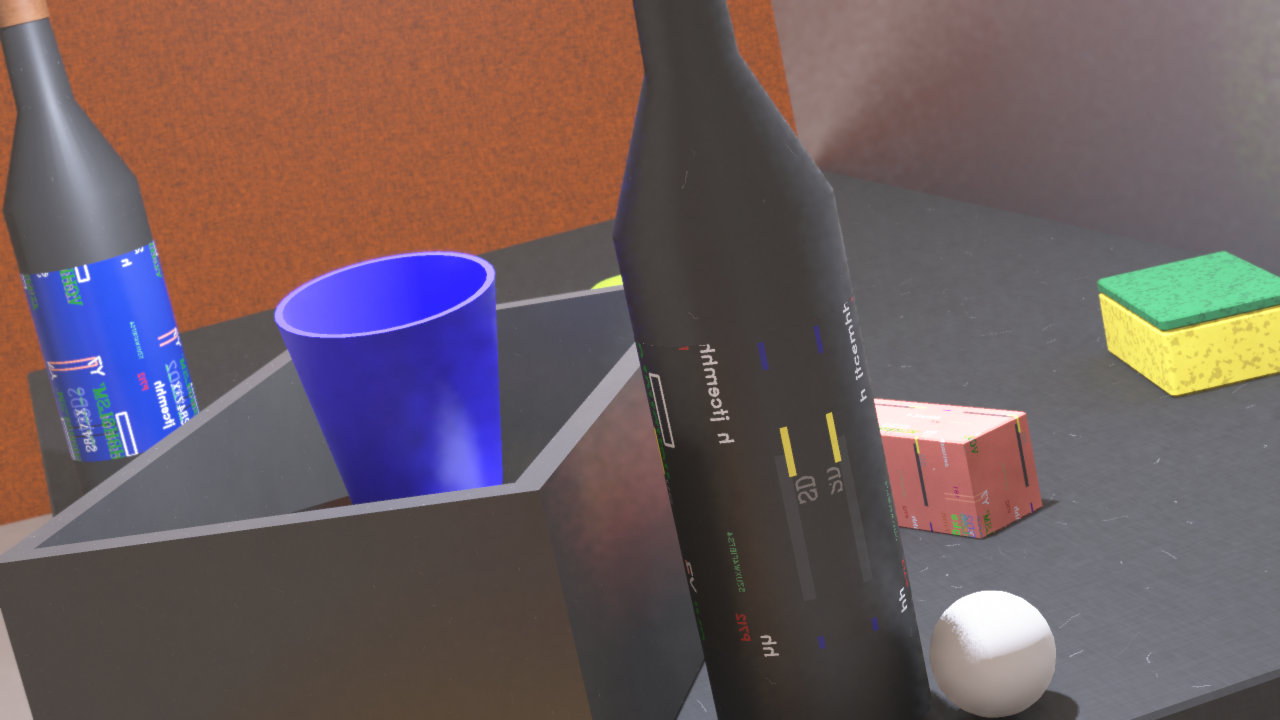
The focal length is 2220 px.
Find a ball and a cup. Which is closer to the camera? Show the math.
Ball: at (992, 654), depth ≈ 73.5 cm
Cup: at (404, 377), depth ≈ 83.6 cm
Depths: 73.5 < 83.6
Answer: ball
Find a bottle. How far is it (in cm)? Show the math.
Location: (87, 264)
Opposite edges: (15, 255), (147, 218)
Apparent size = √((147 - 15)² + (255 - 218)²) = 137 px
True size ≈ 7.4 cm
Distance from the camera = focal length · true size / apparent size = 2220 · 7.4 / 137 = 119.9 cm
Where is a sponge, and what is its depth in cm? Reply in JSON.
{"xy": [1195, 322], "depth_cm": 105.9}
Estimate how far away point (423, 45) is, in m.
3.89
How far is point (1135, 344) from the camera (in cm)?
111.2
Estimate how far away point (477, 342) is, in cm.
85.1
